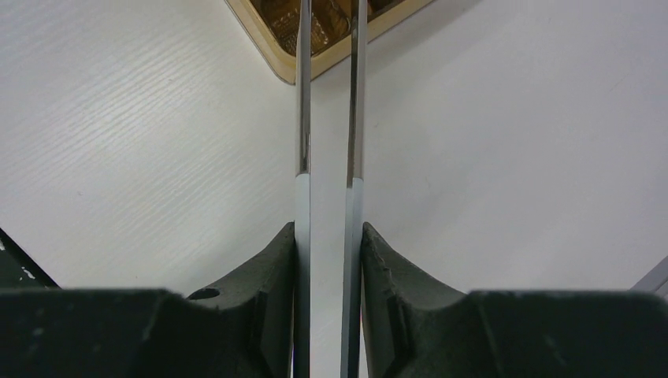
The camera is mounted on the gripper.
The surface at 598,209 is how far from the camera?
about 31.0 cm
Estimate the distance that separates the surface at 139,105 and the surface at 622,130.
about 40.7 cm
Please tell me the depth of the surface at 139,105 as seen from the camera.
about 23.5 cm
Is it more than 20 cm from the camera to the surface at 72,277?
yes
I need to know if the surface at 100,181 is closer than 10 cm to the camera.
no
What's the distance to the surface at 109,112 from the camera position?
about 23.2 cm
